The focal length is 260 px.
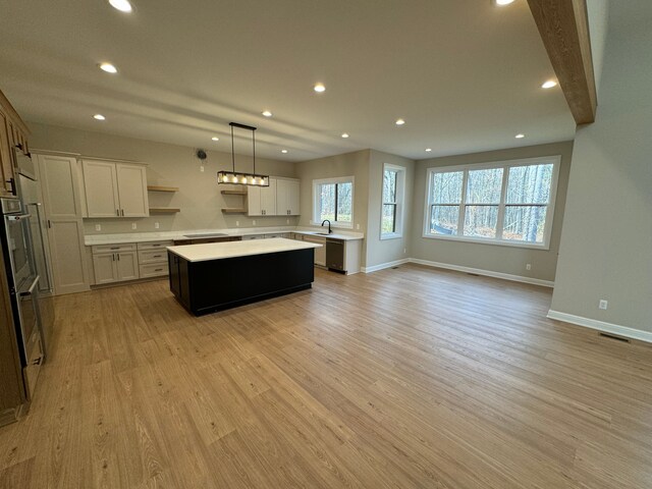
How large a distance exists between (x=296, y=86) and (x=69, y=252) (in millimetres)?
4397

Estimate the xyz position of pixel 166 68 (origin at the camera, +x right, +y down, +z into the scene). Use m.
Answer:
(-1.49, -1.64, 2.43)

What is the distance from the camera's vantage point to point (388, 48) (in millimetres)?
2082

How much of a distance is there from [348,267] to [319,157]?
2.95 m

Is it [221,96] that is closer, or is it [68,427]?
[68,427]

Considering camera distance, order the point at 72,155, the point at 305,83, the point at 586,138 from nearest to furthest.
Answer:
the point at 305,83
the point at 586,138
the point at 72,155

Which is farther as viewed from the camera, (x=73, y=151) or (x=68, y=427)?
(x=73, y=151)

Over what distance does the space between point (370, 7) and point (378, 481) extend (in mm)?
2822

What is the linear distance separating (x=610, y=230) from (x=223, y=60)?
4.60 m

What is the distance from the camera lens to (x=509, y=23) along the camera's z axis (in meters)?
1.80

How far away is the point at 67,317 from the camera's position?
340 centimetres

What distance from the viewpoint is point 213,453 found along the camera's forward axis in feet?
5.18

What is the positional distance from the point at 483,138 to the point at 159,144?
20.2 ft

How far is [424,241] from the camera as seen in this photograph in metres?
6.95

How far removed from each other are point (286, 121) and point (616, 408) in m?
4.58

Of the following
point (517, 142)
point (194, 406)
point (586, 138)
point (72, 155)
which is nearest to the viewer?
point (194, 406)

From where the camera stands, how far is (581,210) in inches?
128

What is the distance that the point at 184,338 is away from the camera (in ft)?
9.60

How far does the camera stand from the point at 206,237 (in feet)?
17.6

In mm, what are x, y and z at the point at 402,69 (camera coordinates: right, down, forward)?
(707, -1605, 2396)

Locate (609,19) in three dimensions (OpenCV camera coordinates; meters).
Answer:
(2.83, -2.24, 2.60)

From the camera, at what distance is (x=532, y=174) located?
522cm

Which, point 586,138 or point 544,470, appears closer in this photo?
point 544,470
